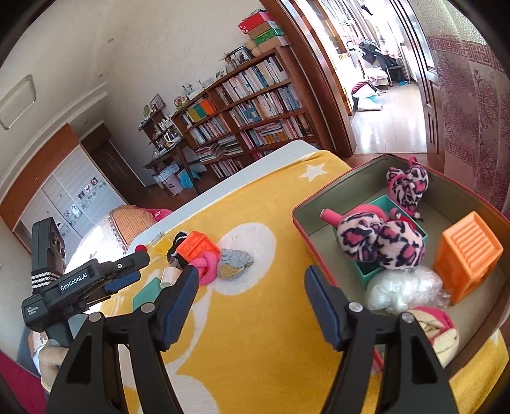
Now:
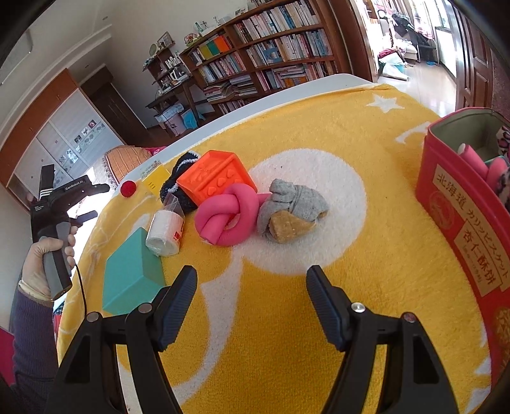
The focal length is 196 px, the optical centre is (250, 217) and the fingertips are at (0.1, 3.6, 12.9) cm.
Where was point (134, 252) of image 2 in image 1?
[154, 290]
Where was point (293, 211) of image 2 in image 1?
[229, 264]
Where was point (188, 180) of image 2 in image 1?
[182, 250]
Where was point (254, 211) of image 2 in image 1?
[214, 265]
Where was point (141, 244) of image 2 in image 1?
[158, 286]
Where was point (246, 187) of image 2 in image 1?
[210, 253]
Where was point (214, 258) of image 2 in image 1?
[198, 291]
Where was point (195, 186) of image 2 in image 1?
[186, 253]
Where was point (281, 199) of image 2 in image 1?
[224, 258]
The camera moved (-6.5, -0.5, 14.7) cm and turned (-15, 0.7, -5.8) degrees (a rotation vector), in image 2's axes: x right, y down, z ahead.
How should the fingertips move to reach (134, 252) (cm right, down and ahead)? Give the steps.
Same point in image 1: (154, 290)
Lens distortion: too large to triangulate
Depth by eye ≈ 18.5 cm
Right of the camera ≈ -12.6 cm
Down from the camera ≈ 3.8 cm
From the fingertips = (right, down, depth) - fingertips = (-12.6, 3.8, 18.5) - (0.1, 3.6, 12.9) = (-12.7, 0.2, 5.6) cm
Between the fingers? no
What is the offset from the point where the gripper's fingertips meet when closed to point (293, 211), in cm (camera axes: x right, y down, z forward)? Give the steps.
Same point in image 1: (229, 264)
Lens distortion: small
Corrected for the turn = (229, 264) rotated by (15, -0.7, 5.8) degrees = (225, 210)
Shift in x = 225 - 293 = -68 px
Pixels from centre = 225 - 250 = -25 px
Depth = (focal length · move right - pixels from centre · move ahead) / shift = (196 · (-6.5) - (-25) · 14.7) / (-68) = (-1274 - (-367.5)) / (-68) = -906.5 / (-68) = 13.3 cm
Right of the camera = (x - centre x) · depth / focal length = (293 - 250) · 13.3 / 196 = 2.9 cm
Down from the camera = (y - centre y) · depth / focal length = (211 - 217) · 13.3 / 196 = -0.4 cm
From the fingertips = (right, down, depth) - fingertips = (2.9, -0.4, 13.3) - (0.1, 3.6, 12.9) = (2.8, -4.0, 0.4) cm
Between the fingers? no
